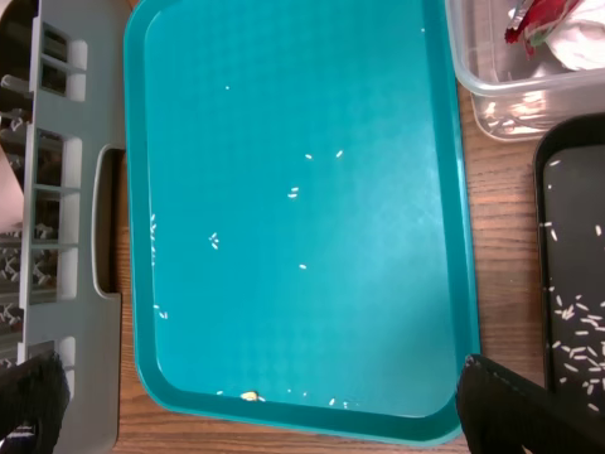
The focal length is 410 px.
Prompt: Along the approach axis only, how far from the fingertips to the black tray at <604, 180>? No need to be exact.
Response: Approximately 0.17 m

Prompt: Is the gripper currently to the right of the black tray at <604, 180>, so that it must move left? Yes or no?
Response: No

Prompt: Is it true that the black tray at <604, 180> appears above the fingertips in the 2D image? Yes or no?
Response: Yes

